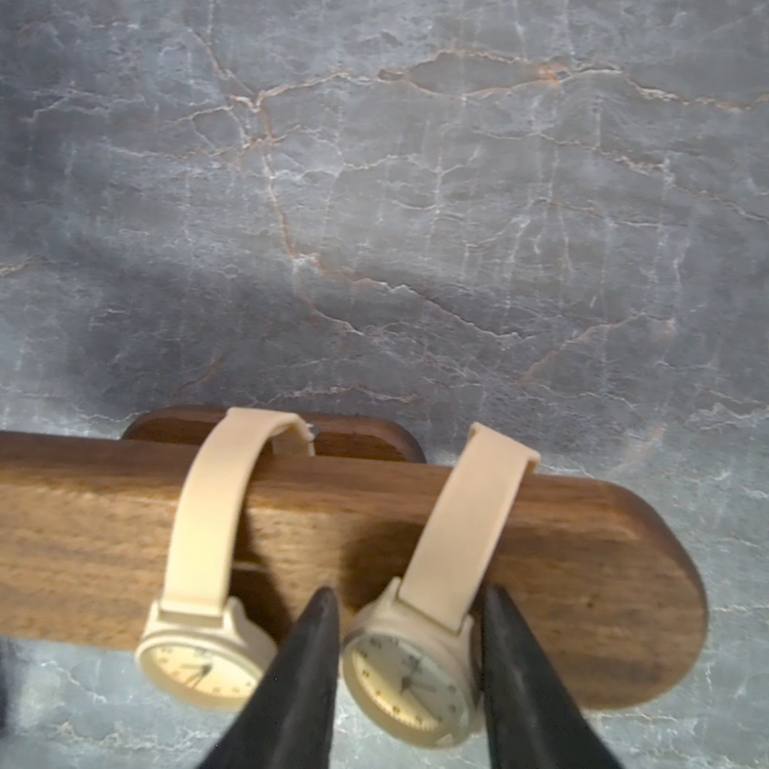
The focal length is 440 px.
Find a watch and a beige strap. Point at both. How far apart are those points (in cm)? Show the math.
Watch: at (408, 669), depth ≈ 8.9 cm
Beige strap: at (464, 525), depth ≈ 9.1 cm
Gap across the image ≈ 2.9 cm
Depth gap = 9.1 − 8.9 = 0.2 cm
Total distance = √(gap across the image² + depth gap²) = √(2.9² + 0.2²) = 2.9 cm
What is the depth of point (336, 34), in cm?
18.5
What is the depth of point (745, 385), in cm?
17.0
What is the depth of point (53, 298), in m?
0.198
